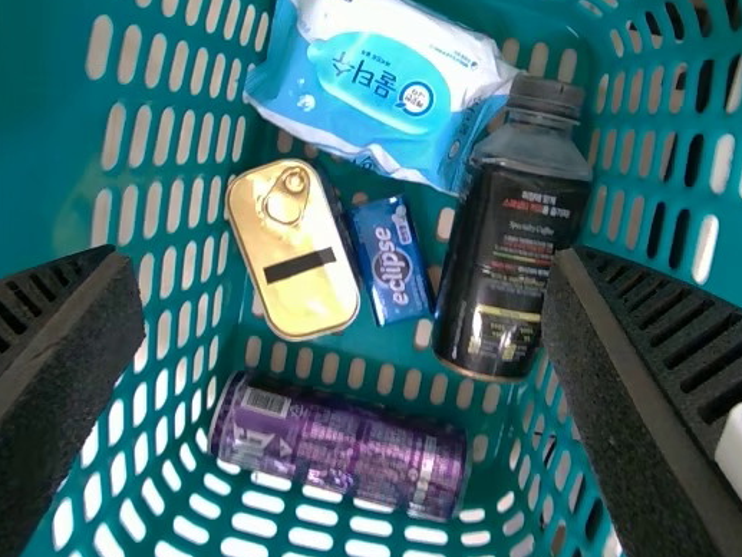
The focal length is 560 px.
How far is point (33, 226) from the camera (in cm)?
18.2
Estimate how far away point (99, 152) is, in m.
0.21
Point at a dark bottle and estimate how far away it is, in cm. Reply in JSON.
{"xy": [510, 234], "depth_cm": 28.7}
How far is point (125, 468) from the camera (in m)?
0.28
